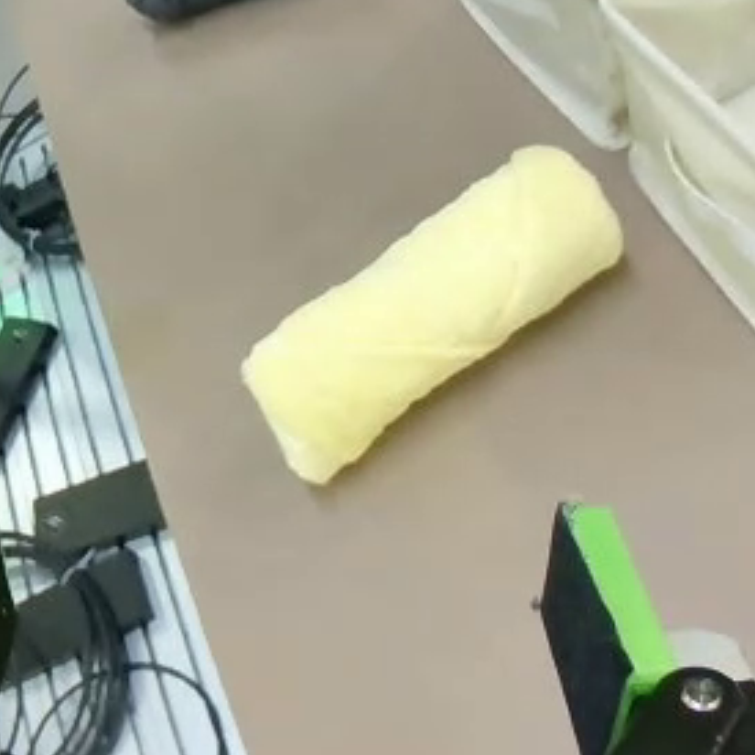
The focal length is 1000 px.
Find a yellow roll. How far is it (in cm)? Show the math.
Location: (490, 264)
Edge pixels: (273, 425), (595, 181)
Span in pixels = sqrt((595 - 273)^2 + (425 - 181)^2) = 404 px
Physical span ≈ 21.7 cm
Distance = focal length * physical span / span in pixels = 1000 * 21.7 / 404 = 53.7 cm
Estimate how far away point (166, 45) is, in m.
0.865
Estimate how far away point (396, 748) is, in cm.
45.5
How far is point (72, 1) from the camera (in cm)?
97.9
